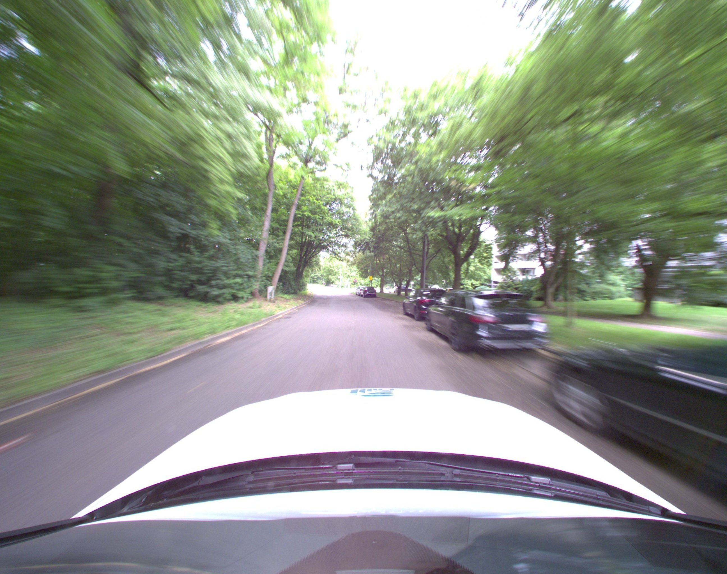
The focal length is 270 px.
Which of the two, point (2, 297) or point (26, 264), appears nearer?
point (2, 297)

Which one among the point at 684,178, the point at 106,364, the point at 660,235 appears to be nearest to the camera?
the point at 684,178

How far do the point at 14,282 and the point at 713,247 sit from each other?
25106 millimetres

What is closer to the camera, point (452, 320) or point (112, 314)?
point (452, 320)

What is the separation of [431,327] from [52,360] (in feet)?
28.8

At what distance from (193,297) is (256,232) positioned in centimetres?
676

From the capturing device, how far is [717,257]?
35.6 ft

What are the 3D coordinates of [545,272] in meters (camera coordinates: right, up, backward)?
(13.15, 0.97, -20.26)

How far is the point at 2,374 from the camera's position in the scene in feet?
12.8

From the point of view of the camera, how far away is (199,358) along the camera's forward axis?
5960mm

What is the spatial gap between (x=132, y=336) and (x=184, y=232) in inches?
345

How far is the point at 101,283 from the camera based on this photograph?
290 inches

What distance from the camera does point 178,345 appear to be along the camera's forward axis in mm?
6527

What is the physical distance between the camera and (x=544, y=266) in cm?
2022

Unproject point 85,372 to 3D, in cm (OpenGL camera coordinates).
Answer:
(-465, -141, -446)

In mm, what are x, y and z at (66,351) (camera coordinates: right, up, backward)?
(-5542, -1198, -4997)

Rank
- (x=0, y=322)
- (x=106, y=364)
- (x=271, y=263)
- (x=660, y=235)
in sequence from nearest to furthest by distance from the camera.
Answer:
(x=106, y=364) → (x=0, y=322) → (x=660, y=235) → (x=271, y=263)

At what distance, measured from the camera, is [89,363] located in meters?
4.72

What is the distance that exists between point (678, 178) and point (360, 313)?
13.3m

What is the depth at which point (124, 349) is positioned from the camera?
5.13 m

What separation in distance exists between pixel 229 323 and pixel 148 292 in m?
5.75

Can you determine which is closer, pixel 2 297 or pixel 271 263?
pixel 2 297

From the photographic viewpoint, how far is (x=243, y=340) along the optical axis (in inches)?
313
